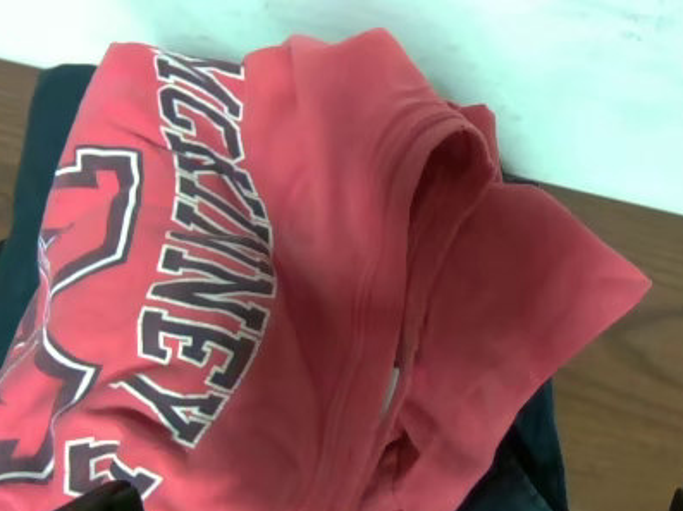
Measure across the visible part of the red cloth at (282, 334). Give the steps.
Actual size ≈ 20.4 cm
Opposite edges: (43, 227), (503, 434)
Apparent size = √((503 - 43)² + (434 - 227)²) = 504 px
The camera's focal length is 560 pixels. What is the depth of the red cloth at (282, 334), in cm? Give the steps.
Depth = focal length × actual size / apparent size = 560 × 20.4 / 504 = 22.7 cm
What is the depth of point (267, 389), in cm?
20.3
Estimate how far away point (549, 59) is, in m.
0.310
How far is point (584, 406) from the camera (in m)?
0.351
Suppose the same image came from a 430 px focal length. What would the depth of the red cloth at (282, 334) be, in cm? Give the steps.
Depth = focal length × actual size / apparent size = 430 × 20.4 / 504 = 17.4 cm
